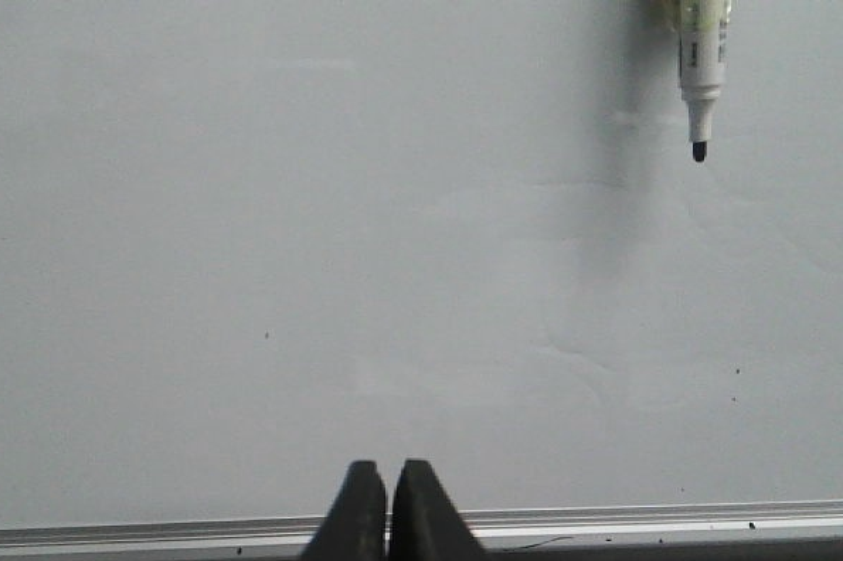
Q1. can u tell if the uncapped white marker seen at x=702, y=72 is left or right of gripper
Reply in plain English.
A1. That's right.

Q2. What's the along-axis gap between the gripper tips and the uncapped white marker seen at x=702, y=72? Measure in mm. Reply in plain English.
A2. The uncapped white marker seen at x=702, y=72 is 157mm ahead.

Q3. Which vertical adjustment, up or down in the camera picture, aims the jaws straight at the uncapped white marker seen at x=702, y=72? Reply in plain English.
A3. Up, in the camera frame.

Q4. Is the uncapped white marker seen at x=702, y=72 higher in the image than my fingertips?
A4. Yes.

